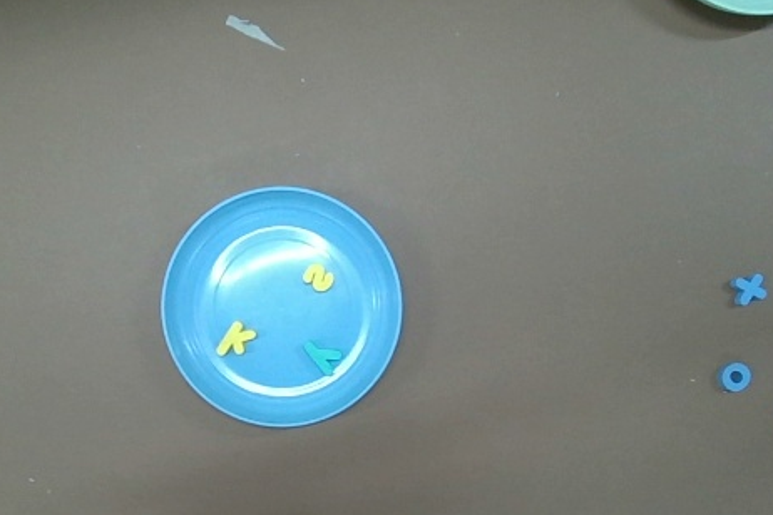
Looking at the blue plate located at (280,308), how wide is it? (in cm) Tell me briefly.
19.5 centimetres wide.
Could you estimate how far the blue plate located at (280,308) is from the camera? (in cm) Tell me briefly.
54.8 centimetres, roughly.
